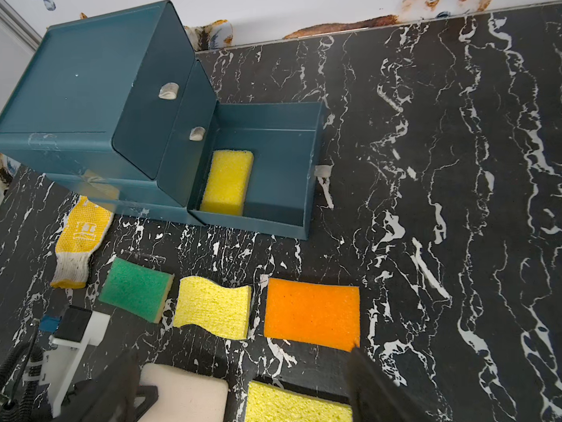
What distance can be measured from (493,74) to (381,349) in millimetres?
402

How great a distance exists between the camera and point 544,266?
343 millimetres

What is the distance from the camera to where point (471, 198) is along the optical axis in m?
0.38

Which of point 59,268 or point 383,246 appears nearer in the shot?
point 383,246

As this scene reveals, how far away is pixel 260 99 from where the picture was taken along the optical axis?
510mm

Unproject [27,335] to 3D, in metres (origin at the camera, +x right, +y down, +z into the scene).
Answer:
(-0.464, 0.213, 0.422)

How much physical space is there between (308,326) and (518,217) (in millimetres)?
282

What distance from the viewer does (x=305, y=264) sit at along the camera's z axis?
0.39m

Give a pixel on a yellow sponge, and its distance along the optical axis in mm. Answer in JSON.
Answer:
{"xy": [226, 182], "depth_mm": 428}

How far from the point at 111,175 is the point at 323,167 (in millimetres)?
304

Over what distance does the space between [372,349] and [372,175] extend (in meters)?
0.22

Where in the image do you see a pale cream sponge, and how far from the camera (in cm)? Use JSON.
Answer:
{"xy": [182, 401], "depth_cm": 31.0}

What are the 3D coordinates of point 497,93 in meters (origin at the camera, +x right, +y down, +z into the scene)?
(0.302, -0.156, 0.427)

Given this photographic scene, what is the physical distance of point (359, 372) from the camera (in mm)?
86

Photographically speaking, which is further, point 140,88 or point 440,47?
point 440,47

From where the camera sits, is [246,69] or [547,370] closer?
[547,370]

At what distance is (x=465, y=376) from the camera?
31.7 centimetres

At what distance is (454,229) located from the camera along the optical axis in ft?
1.22

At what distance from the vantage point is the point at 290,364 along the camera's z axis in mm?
345
